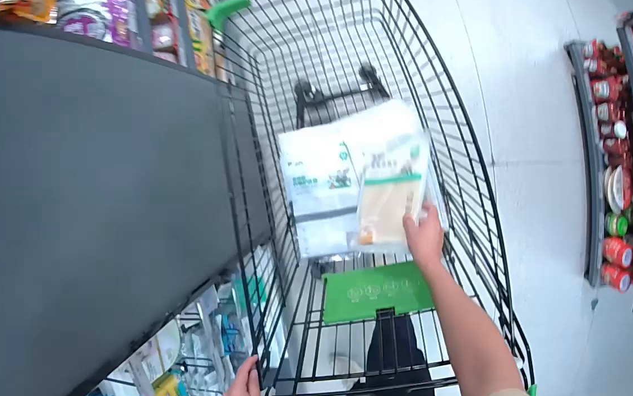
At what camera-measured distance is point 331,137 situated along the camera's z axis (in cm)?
87.3

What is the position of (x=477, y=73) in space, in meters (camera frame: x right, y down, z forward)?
(0.665, -0.526, 1.233)

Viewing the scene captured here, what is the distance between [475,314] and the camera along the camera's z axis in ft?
1.354

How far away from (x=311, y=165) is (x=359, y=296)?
34.9cm

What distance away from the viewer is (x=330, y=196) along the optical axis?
2.842 ft

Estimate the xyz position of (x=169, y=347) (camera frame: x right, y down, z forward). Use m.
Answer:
(-0.346, 0.349, 0.707)

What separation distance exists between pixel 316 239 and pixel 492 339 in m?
0.563

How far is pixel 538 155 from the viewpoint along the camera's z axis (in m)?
1.235

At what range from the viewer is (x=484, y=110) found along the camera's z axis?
1.250m

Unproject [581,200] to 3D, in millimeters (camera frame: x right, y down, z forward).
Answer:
(1238, -62, 1252)

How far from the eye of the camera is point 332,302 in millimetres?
720

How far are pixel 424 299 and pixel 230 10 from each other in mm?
682

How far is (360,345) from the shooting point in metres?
1.140

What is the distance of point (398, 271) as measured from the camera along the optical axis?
2.480 feet

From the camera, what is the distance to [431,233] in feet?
1.955

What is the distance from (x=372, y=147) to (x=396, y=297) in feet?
1.205
